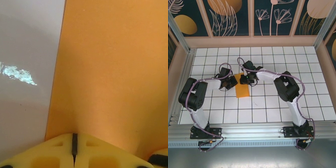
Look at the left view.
Please give distance of the paper seen at (133, 59) from the spot at (131, 106).
Answer:
My estimate is 2.7 cm.
Please give distance of the spot at (128, 38) from the spot at (20, 20).
Answer:
My estimate is 5.6 cm.
Please give distance of the spot at (6, 161) from the spot at (102, 161).
Answer:
My estimate is 3.4 cm.
Please give distance of the spot at (14, 115) from the spot at (84, 119).
Answer:
My estimate is 3.4 cm.
How far from the camera would you say the spot at (84, 119) is?
Answer:
9.7 cm.
Is the gap between the camera and the paper seen at (133, 59) smaller than 7 cm? True or false?
Answer:
false
